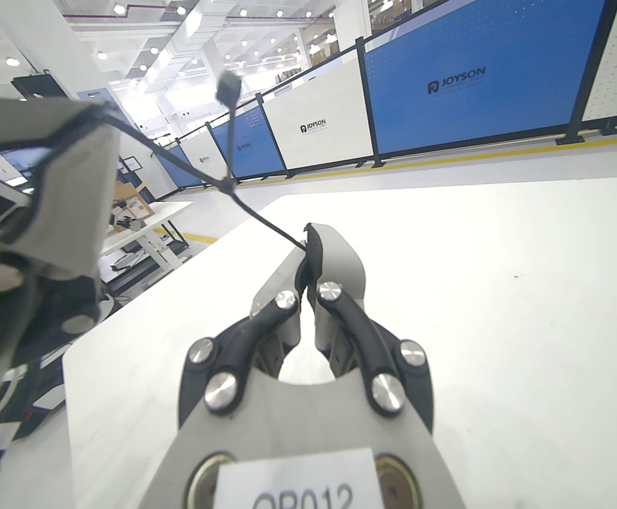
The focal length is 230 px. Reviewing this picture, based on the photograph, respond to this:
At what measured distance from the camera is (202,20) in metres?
4.02

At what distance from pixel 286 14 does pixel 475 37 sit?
529.0 centimetres

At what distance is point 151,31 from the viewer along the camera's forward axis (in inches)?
167.76

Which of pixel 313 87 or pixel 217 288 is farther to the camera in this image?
pixel 313 87

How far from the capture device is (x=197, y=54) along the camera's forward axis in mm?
4702

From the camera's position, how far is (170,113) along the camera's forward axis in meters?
5.15

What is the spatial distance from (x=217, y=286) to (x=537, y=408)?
1.299 ft

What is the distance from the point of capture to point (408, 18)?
1599 millimetres

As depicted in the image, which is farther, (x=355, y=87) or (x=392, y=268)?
(x=355, y=87)

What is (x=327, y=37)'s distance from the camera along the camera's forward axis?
209.08 inches

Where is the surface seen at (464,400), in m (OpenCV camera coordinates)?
(0.111, 0.114, 0.157)

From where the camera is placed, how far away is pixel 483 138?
5.873 ft

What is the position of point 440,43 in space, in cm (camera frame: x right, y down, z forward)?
(94.2, -146.2, 158.5)

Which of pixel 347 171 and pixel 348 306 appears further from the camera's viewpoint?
pixel 347 171

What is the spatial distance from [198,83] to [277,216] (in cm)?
635.8

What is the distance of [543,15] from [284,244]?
2.13 meters

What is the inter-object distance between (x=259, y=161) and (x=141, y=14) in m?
4.14

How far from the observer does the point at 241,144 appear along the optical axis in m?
3.21

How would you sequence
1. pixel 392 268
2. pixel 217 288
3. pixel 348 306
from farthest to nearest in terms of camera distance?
pixel 217 288 → pixel 392 268 → pixel 348 306

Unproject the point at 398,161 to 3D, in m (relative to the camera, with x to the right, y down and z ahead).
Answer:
(0.879, -0.821, 2.190)

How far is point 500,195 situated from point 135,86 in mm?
7167

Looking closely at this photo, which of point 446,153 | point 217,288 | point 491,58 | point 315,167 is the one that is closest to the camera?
point 217,288

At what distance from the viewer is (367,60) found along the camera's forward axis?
1.87 m
